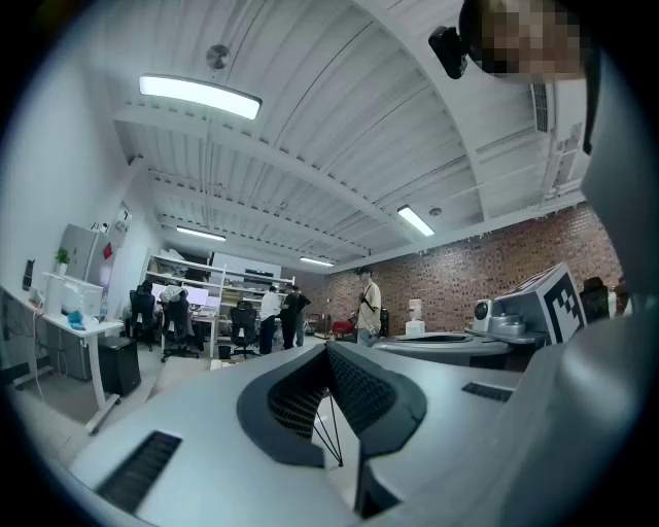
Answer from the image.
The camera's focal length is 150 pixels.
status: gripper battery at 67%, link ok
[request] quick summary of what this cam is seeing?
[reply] A fisheye view past a grey gripper into a workspace with desks, office chairs, shelves and several people standing in the background.
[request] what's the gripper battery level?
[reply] The gripper battery is at 67%.
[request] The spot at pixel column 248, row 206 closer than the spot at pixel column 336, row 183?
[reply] No
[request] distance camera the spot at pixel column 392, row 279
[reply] About 12.1 ft
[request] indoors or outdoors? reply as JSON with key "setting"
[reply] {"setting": "indoors"}
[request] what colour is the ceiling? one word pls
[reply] White
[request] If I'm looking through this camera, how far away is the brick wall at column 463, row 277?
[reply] About 8.1 ft
